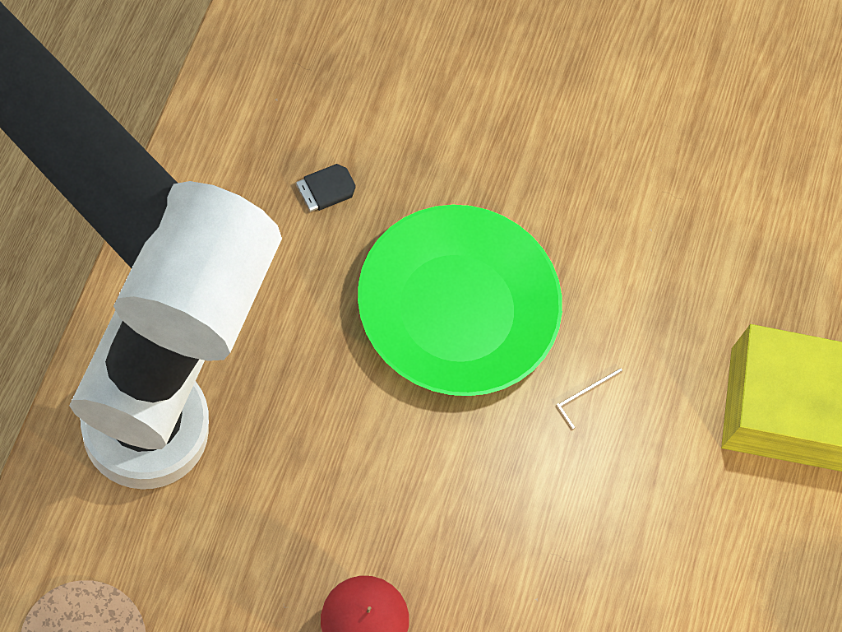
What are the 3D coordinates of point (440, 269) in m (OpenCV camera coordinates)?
(0.016, -0.038, 1.492)

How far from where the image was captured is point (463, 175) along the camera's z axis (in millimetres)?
1531

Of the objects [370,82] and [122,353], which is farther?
[370,82]

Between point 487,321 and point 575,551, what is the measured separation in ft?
0.660

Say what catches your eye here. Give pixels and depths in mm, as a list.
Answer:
- plate (460,299): 1484 mm
- plug (326,188): 1501 mm

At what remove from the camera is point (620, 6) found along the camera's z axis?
1.610 meters

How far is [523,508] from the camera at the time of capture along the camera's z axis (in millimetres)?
1429

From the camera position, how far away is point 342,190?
150.2 cm

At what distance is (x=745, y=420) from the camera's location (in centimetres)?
141.6

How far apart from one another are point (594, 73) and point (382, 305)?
11.65 inches

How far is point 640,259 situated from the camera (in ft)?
4.989

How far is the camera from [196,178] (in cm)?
150.3

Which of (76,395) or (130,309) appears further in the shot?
(76,395)

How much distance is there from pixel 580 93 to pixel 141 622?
1.928 ft

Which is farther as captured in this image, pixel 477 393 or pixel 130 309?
pixel 477 393

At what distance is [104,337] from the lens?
1290 millimetres

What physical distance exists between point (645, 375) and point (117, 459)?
0.431m

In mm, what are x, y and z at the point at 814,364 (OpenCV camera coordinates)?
(312, 38, 1440)
